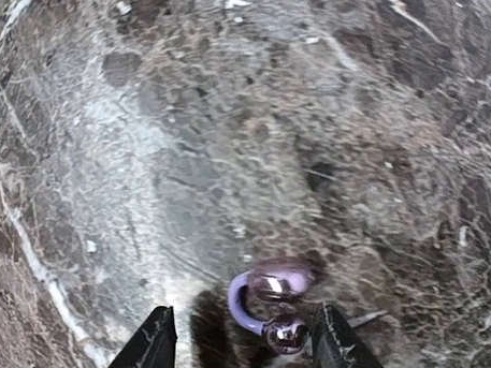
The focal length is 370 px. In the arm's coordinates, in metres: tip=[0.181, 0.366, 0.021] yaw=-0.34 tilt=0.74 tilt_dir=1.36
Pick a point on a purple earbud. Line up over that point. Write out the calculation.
Purple earbud: pixel (279, 280)
Where the gripper would land: (248, 316)
Offset right in the picture ≈ 0.010 m
Offset up in the picture ≈ 0.012 m
Picture right, in the arm's axes = (cos(yaw), sin(yaw)) = (cos(-0.34), sin(-0.34)) = (0.943, -0.333)
Picture up, in the arm's axes = (-sin(yaw), cos(yaw)) = (0.333, 0.943)
Move = offset right · picture right + offset up · picture up = 0.010 · (0.943, -0.333) + 0.012 · (0.333, 0.943) = (0.013, 0.008) m
New position = tip + move = (0.181, 0.366) + (0.013, 0.008) = (0.194, 0.374) m
Length of the move = √(0.013² + 0.008²) = 0.015 m
Already lined up (within 0.02 m)? 0.015 < 0.02, so yes
